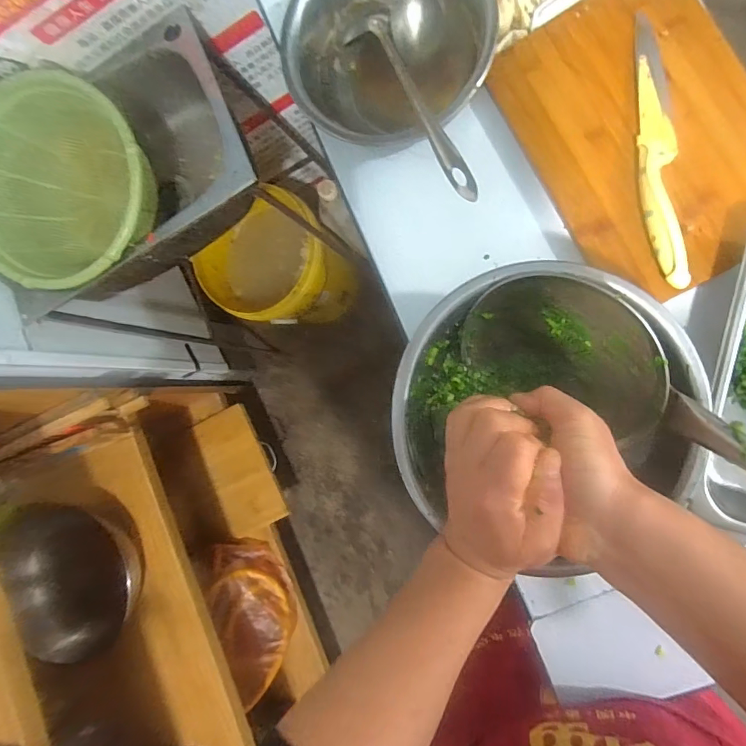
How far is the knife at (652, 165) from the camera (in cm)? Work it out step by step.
Edges: (643, 16), (669, 286)
True size across the view ≈ 24.7 cm
Size in the image = sqrt((669 - 643)^2 + (286 - 16)^2) = 271 px
Focal length ≈ 450 px
Distance from the camera = focal length * true size / size in the image = 450 * 24.7 / 271 = 41.0 cm
